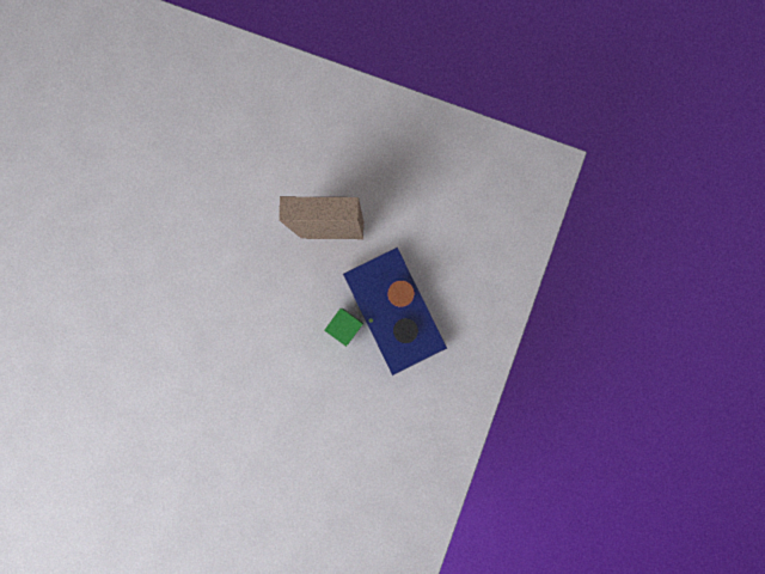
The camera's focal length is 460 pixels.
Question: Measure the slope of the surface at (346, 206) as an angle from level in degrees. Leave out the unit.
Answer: 0

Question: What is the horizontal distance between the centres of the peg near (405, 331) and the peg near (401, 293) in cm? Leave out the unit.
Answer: 6.7

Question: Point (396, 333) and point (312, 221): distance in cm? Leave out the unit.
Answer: 25.8

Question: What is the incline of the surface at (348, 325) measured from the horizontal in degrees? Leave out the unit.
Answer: 1

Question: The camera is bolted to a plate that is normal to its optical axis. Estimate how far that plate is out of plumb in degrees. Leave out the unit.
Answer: 88

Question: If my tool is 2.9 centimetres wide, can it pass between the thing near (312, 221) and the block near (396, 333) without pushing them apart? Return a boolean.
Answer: true

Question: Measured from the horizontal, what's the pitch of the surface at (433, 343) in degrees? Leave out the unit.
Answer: 0

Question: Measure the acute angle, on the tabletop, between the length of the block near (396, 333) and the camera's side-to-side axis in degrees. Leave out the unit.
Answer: 64

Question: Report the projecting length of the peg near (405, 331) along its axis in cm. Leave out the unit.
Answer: 1.4

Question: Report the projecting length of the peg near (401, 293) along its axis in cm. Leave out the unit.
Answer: 3.1

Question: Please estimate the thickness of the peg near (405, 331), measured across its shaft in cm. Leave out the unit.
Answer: 4.5

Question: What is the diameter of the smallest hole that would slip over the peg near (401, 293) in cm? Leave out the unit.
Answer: 4.6

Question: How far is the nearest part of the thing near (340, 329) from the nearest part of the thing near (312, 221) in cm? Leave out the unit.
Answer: 13.1

